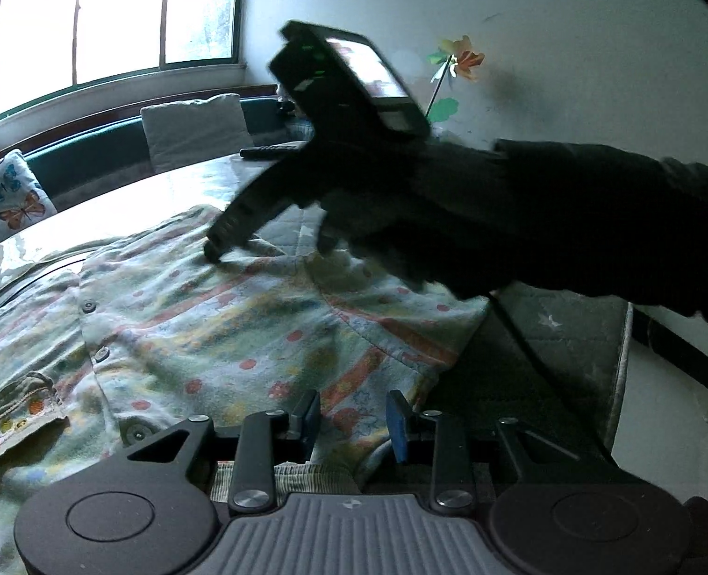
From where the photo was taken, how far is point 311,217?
1.217 ft

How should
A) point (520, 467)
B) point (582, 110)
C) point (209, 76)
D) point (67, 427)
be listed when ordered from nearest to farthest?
point (520, 467), point (67, 427), point (582, 110), point (209, 76)

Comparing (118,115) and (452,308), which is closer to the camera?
(452,308)

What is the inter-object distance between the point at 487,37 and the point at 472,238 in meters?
1.648

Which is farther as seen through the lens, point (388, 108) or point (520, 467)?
point (388, 108)

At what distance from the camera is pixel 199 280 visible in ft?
0.821

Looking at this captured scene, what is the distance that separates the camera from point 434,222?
167mm

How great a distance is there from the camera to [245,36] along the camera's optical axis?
2.214m

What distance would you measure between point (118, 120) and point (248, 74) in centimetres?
118.8

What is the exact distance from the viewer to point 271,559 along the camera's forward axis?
0.043m

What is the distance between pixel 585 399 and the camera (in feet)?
0.593

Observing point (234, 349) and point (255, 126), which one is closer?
point (234, 349)

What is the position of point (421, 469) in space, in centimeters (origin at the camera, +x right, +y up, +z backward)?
(3.1, -8.3, -14.1)

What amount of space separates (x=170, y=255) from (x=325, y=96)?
0.222 meters

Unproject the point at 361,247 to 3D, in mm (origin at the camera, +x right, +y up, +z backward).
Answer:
(4, 22, -192)

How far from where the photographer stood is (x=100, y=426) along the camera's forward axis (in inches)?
5.03

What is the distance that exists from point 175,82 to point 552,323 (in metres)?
2.788

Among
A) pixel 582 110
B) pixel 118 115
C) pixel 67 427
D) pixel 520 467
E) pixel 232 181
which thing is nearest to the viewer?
pixel 520 467

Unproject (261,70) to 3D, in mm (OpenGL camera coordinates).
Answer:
(-714, 1705, -2255)

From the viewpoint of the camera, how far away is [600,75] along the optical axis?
959 millimetres

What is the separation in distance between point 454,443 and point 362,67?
6.43 inches

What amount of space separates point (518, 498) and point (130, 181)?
195.6cm

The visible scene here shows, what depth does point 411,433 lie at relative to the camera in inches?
3.89
